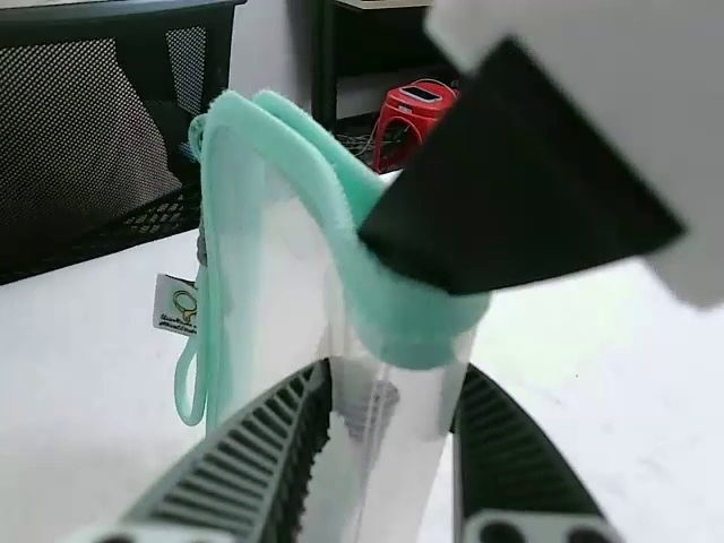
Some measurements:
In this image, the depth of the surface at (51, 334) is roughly 33 cm.
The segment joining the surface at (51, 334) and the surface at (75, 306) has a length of 3 cm.
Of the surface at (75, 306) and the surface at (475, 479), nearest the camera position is the surface at (475, 479).
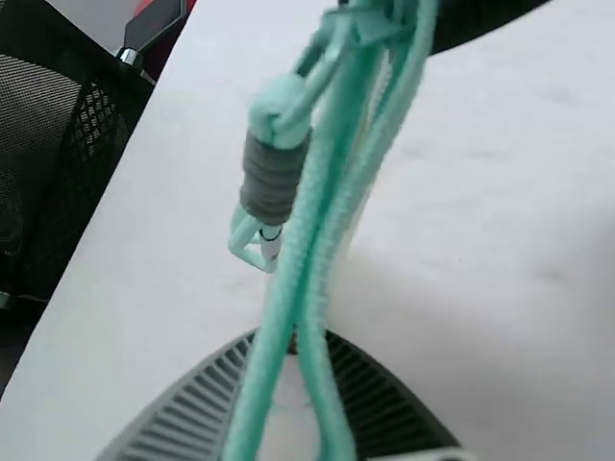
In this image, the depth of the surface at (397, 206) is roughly 24 cm.
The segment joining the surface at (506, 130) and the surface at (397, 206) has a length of 7 cm.
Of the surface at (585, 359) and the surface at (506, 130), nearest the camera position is the surface at (585, 359).
